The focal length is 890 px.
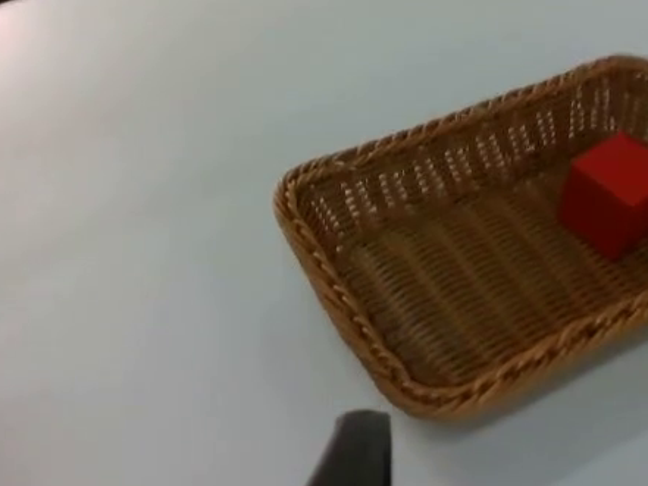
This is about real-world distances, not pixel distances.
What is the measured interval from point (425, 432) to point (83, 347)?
0.21m

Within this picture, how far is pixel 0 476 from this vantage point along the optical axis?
0.50m

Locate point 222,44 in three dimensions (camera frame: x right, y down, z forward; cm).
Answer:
(-8.4, -16.5, 75.2)

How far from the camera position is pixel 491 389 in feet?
1.48

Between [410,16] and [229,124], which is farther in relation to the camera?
[410,16]

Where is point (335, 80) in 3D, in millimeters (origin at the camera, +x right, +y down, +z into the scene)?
(9, -131, 718)

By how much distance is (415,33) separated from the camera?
75.7cm

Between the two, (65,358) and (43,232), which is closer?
(65,358)

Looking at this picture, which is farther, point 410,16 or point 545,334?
point 410,16

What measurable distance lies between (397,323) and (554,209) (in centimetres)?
14.4

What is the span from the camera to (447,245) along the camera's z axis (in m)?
0.58

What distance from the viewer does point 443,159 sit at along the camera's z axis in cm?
58.2

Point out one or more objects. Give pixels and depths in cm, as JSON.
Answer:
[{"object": "cube", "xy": [620, 193], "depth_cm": 52.6}, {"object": "basket", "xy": [335, 292], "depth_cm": 49.3}]

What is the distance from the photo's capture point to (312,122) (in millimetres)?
684

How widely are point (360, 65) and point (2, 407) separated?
377 millimetres

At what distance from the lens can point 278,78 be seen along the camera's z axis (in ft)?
2.36

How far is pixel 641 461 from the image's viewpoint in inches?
19.15

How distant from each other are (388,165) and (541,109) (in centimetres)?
11.9
